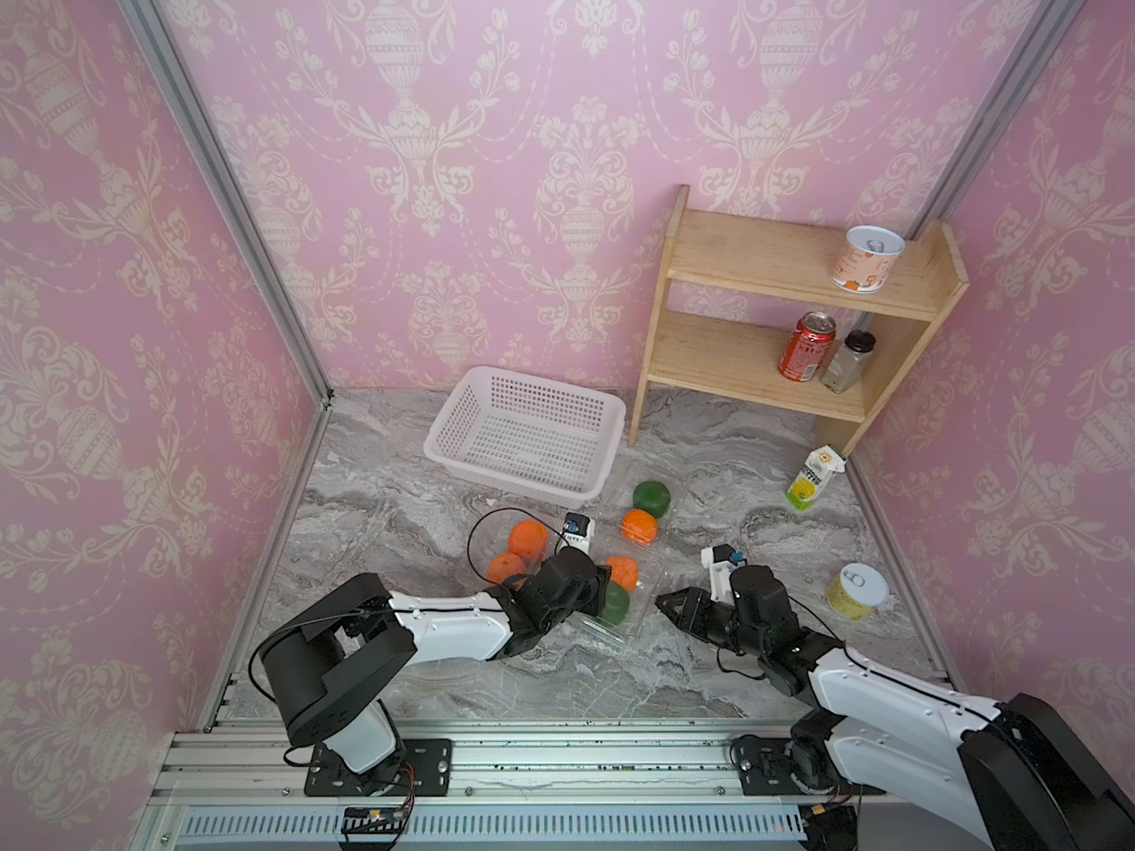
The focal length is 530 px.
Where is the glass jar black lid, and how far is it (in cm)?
(841, 375), 90.1 cm
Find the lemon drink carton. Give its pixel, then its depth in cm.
(826, 461), 93.5 cm
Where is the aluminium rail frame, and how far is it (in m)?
(632, 780), 0.748 m
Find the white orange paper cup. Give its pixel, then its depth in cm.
(862, 266), 72.6 cm
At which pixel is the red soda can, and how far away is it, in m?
(810, 342), 0.873 m
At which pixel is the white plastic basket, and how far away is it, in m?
(511, 429), 1.147 m
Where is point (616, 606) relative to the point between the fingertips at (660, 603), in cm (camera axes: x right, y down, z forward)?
-7.4, -0.2, -2.4
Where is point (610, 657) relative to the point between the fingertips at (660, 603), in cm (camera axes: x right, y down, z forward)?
-8.4, 8.3, -1.6
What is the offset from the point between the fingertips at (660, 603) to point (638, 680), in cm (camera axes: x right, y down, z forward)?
-4.1, 11.0, -3.7
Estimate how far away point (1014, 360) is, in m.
0.785
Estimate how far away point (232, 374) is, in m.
0.930
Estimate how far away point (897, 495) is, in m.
1.039
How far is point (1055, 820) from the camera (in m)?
0.407
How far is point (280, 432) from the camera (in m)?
1.064
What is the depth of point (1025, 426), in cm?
77.1
